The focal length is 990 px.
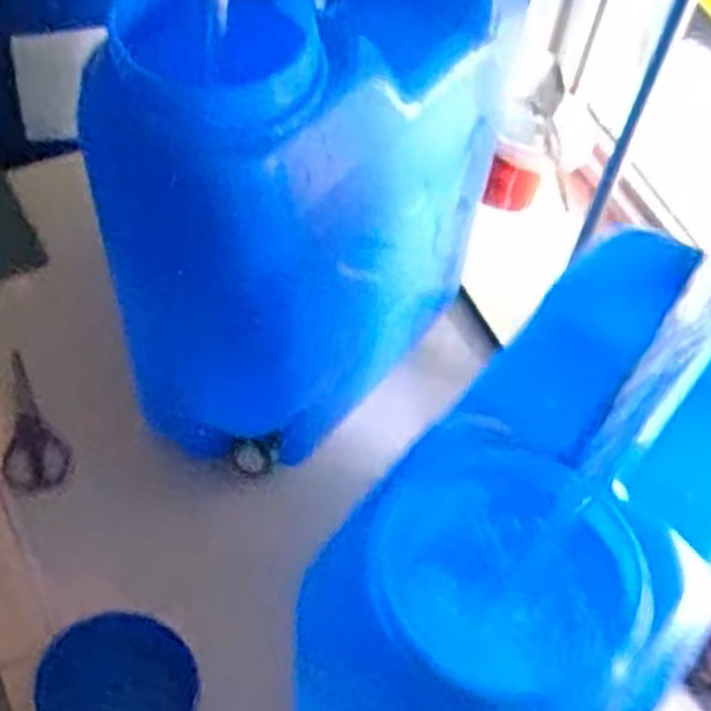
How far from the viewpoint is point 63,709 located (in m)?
0.719

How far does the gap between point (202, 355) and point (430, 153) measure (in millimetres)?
220

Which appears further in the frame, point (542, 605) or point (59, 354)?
point (59, 354)

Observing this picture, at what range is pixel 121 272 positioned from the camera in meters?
0.737

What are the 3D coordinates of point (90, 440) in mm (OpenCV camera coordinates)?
(-237, 76, 875)

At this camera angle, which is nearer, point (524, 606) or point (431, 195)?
point (524, 606)

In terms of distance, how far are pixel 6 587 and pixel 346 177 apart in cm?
43.2

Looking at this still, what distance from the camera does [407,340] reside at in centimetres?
81.4

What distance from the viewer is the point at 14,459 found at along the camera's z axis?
852 millimetres

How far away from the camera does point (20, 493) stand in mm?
833

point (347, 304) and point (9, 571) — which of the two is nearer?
point (347, 304)

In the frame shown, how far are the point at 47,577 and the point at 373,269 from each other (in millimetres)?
367

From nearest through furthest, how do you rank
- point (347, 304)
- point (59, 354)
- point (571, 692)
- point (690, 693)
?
1. point (571, 692)
2. point (347, 304)
3. point (690, 693)
4. point (59, 354)

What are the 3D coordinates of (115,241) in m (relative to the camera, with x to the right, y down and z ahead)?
(-0.173, -0.081, 0.725)

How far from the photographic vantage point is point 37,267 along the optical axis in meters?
0.962

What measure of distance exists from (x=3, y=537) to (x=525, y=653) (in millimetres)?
469

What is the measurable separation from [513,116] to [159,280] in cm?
43.1

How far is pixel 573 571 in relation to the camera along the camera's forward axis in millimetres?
537

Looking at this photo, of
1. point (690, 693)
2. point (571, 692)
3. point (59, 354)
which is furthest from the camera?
point (59, 354)

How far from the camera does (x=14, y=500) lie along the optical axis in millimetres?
826

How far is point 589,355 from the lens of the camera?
53.9 centimetres

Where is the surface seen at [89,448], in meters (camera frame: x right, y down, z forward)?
(-0.237, 0.083, 0.869)

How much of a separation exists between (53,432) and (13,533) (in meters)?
0.103
